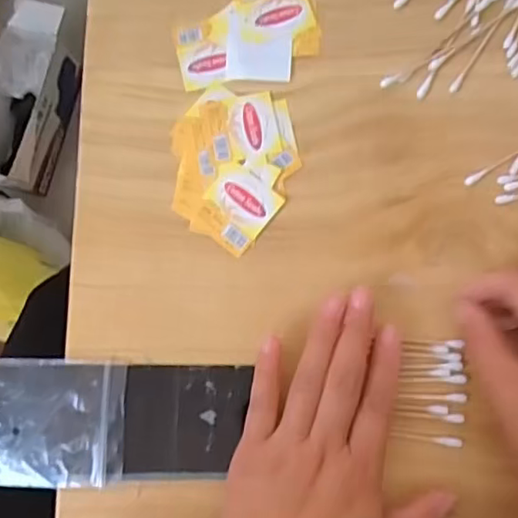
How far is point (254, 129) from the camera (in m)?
0.341
